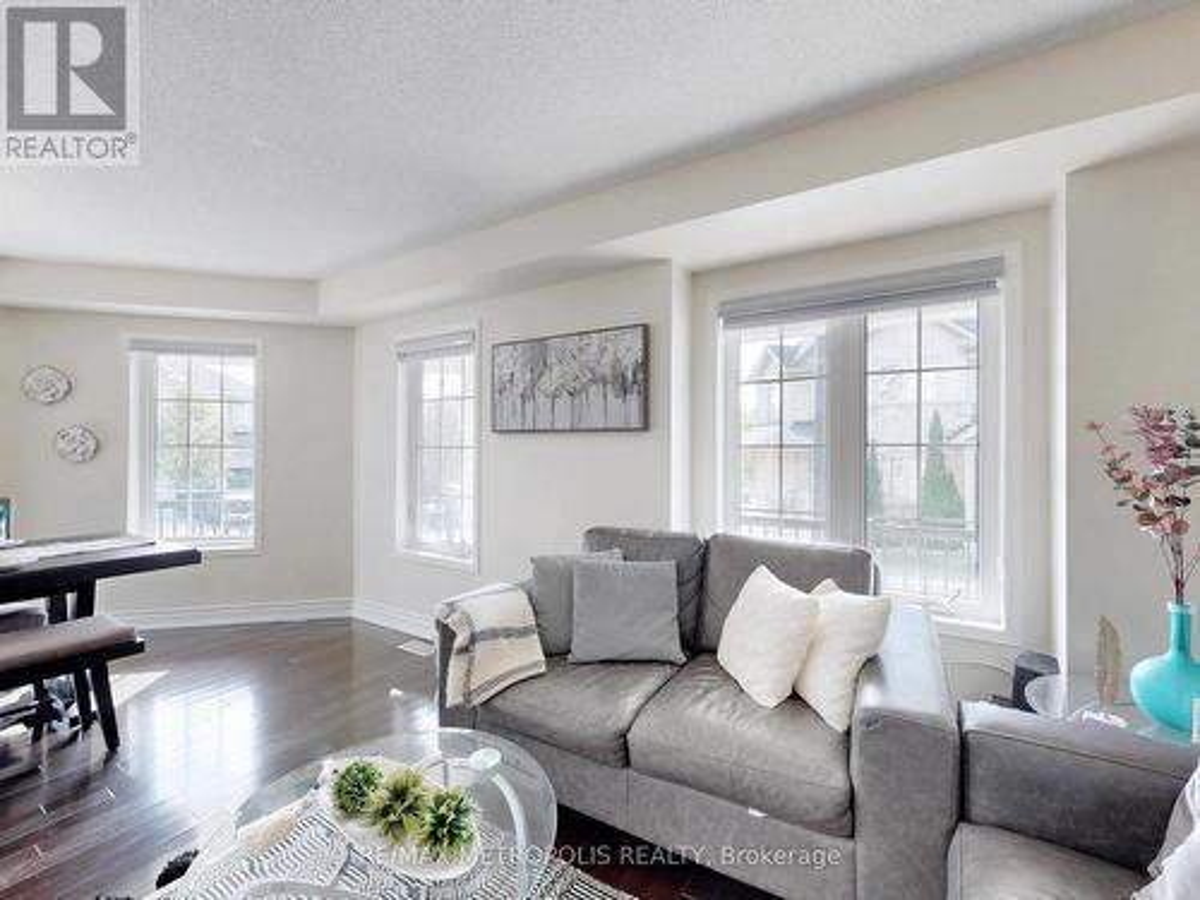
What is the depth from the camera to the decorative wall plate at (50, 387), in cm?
392.6
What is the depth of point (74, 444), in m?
3.984
